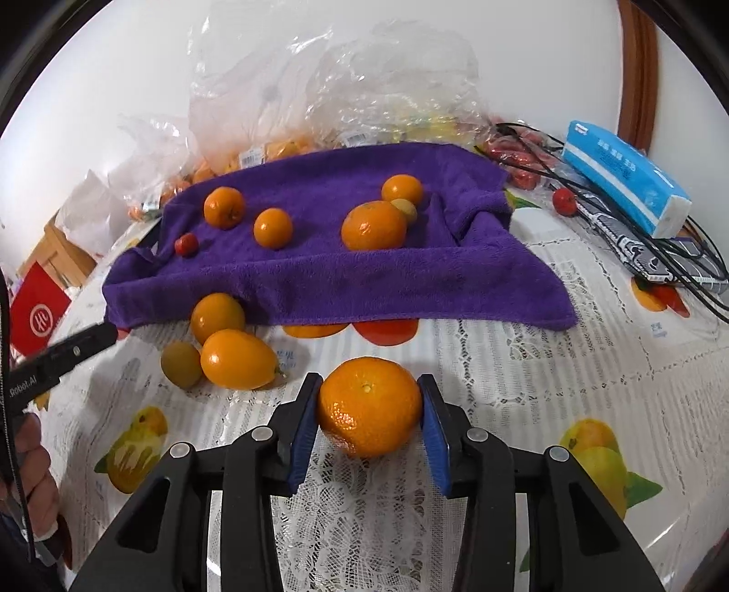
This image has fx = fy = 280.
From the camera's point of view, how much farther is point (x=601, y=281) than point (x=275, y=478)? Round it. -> That's about 3 in.
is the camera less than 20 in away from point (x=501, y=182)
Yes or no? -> yes
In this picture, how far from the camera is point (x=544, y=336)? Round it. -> Estimated at 5 in.
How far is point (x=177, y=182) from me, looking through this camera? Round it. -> Roughly 12 in from the viewpoint.
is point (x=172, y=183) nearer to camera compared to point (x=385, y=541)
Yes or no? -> no
